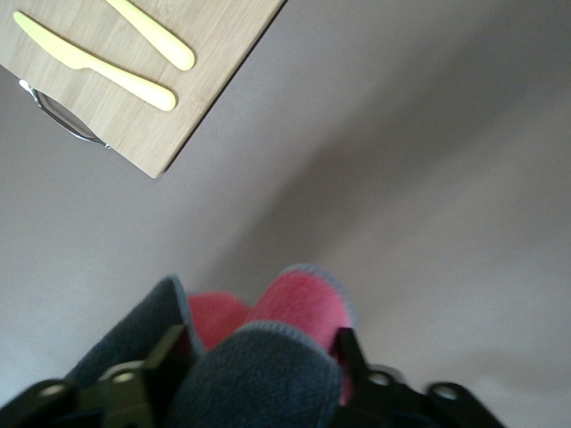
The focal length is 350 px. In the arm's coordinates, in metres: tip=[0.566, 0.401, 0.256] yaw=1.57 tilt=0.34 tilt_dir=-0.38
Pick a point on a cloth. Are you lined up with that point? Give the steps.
Cloth: pixel (268, 358)
Spot straight below the gripper: (304, 174)
Error right in the picture ~ 0.009 m (as if seen from straight overhead; perspective puts the point's pixel left of the landing spot)
Error up in the picture ~ 0.030 m (as if seen from straight overhead; perspective puts the point's pixel below the landing spot)
Picture right, in the arm's axes = (cos(yaw), sin(yaw)) = (cos(1.57), sin(1.57)) = (0.001, 1.000)
Picture up, in the arm's axes = (-sin(yaw), cos(yaw)) = (-1.000, 0.001)
Move = error right * picture right + error up * picture up = 0.009 * (0.001, 1.000) + 0.030 * (-1.000, 0.001) = (-0.030, 0.009) m
New position = tip + move = (0.566, 0.401) + (-0.030, 0.009) = (0.536, 0.410) m
Length of the move = sqrt((-0.030)**2 + 0.009**2) = 0.031 m
Lined up (within 0.02 m)? 0.031 >= 0.02, so no
